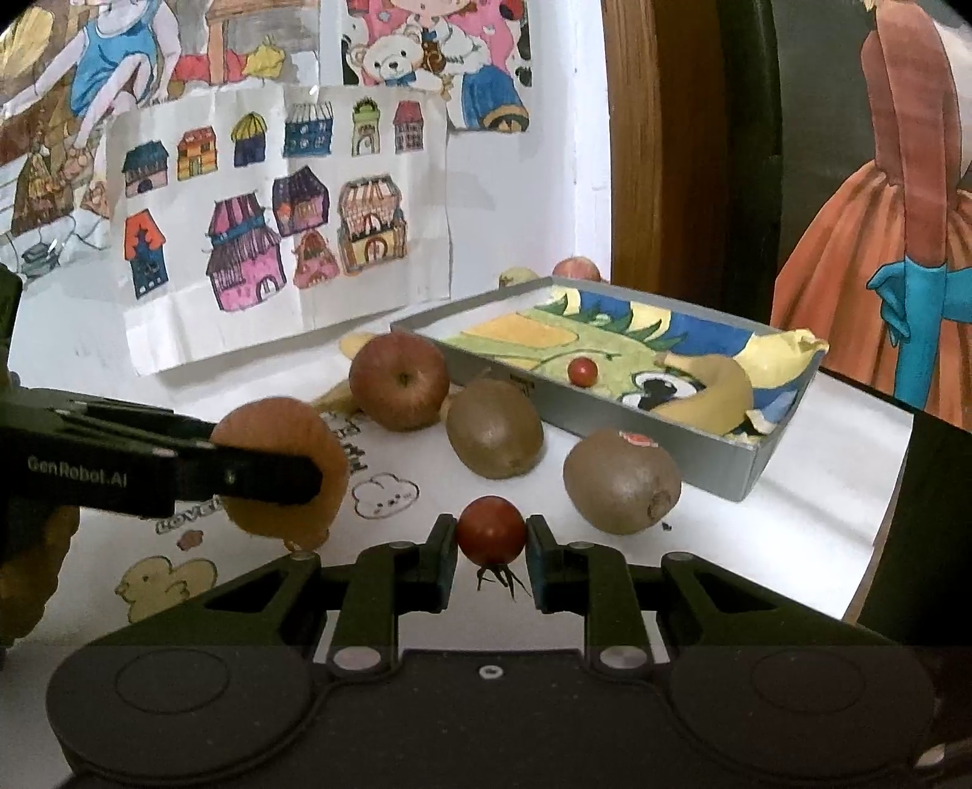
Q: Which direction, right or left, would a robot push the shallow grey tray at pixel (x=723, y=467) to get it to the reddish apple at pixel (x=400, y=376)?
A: left
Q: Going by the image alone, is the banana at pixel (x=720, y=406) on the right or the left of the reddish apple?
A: right
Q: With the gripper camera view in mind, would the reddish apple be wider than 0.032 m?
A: yep
